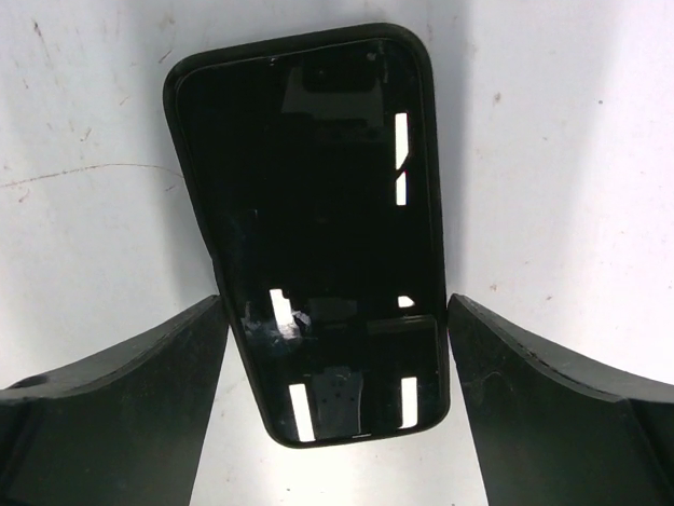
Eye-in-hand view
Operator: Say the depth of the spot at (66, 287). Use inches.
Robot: Somewhere near 5.9 in.
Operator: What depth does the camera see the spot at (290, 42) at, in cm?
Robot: About 11.6 cm.
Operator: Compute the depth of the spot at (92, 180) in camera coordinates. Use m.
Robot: 0.136 m from the camera.
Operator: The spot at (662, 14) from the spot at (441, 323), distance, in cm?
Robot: I get 11.7 cm.
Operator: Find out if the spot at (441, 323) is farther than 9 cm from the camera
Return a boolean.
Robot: True
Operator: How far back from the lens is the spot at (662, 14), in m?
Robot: Looks like 0.124 m.
